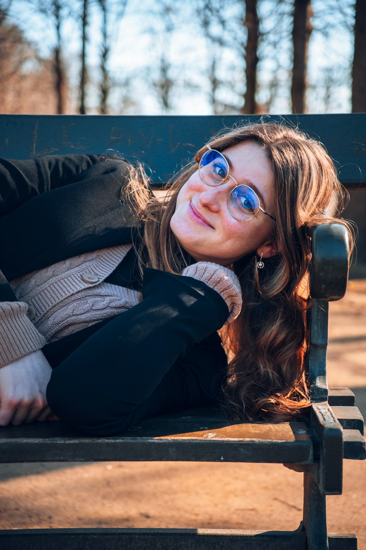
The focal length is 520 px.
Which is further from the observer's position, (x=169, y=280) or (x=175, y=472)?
(x=175, y=472)

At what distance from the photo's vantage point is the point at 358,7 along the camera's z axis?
24.6 feet

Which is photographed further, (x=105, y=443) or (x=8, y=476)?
(x=8, y=476)

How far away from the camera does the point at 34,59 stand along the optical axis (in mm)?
13172

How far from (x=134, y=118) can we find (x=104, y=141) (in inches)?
6.6

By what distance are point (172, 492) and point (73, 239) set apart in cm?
126

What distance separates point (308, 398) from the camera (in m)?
1.50

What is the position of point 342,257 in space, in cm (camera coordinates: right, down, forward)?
(41, -4, 133)

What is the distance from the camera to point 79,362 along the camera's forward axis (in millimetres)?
1330

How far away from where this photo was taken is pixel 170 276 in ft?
4.92

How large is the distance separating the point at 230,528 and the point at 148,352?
1063 millimetres

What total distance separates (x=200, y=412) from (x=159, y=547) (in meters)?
0.41

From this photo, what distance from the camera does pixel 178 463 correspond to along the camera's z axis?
8.55 ft

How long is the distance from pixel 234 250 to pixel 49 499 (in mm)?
1374

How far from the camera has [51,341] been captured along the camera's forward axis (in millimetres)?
1618

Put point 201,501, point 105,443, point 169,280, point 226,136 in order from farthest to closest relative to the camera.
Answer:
point 201,501 > point 226,136 > point 169,280 > point 105,443

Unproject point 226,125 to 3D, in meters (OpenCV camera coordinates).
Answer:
(0.19, -0.65, 2.28)

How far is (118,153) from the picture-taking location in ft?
7.39

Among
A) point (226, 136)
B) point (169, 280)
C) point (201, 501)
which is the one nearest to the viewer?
point (169, 280)

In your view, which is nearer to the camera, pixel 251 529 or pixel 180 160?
pixel 251 529

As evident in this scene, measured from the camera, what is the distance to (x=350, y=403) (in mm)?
1732

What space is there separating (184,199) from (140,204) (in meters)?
0.26

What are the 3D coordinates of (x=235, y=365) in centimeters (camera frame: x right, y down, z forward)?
(18, 30, 174)
